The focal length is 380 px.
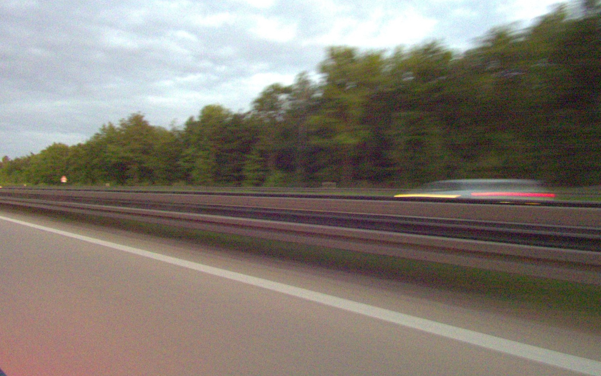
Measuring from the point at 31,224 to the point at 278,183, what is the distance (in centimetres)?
4399

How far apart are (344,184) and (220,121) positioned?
99.8ft

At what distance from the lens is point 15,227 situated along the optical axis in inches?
510

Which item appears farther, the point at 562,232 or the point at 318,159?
the point at 318,159

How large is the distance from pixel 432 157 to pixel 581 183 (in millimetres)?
12344

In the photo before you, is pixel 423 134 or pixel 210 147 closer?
pixel 423 134

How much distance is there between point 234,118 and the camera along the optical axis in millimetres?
67330

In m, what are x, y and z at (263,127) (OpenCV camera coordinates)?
(-5.81, -9.31, 59.26)

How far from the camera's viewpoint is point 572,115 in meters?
33.7

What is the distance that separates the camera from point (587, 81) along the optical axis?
111ft

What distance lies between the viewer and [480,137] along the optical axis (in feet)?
125

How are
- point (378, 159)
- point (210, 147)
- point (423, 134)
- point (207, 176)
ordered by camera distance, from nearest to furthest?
point (423, 134), point (378, 159), point (210, 147), point (207, 176)

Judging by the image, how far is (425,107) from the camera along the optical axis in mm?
43628

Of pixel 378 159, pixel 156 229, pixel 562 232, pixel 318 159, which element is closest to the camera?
pixel 562 232

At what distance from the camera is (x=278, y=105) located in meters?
57.9

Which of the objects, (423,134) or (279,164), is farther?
(279,164)

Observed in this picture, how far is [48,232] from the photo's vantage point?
11.5m

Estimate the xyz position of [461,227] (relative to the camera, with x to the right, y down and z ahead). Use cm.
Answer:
(272, 65, 653)

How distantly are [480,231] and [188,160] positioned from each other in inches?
2687

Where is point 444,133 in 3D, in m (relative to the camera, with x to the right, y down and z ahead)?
(14.96, -5.56, 39.96)

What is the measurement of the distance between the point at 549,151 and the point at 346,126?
2063 centimetres

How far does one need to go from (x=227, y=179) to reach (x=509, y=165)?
48.7 m

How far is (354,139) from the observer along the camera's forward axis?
4592 cm
